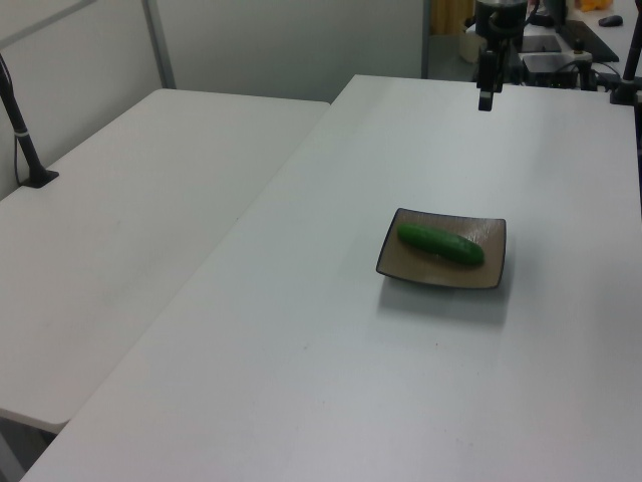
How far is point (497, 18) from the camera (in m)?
0.965
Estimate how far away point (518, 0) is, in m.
0.943
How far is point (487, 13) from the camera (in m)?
0.971
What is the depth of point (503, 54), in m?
1.005
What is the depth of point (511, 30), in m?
0.974
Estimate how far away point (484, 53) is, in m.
0.972
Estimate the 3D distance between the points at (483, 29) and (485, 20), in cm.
1.5
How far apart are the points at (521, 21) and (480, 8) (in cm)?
6.7
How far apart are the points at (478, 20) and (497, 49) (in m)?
0.056
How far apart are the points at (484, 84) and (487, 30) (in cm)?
8.5
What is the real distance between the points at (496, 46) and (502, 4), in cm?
6.4
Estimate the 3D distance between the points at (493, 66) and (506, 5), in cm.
9.4
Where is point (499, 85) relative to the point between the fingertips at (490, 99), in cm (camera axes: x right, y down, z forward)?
2.3, -3.1, 2.5
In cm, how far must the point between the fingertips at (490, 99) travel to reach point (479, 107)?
4.9
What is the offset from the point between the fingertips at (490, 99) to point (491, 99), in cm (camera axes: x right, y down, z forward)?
-1.2, 1.2, -5.1
